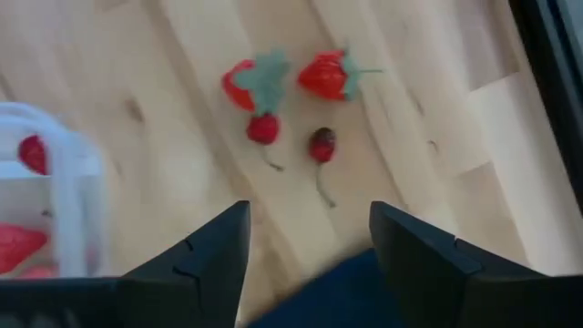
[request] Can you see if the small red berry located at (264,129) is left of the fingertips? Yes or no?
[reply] Yes.
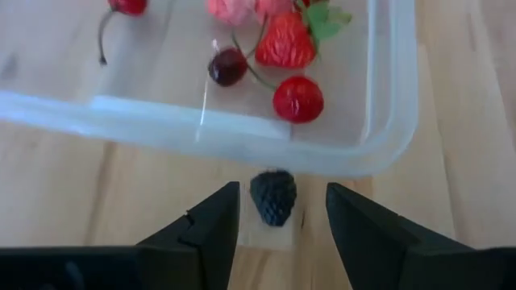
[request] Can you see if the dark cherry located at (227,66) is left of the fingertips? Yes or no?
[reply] Yes.
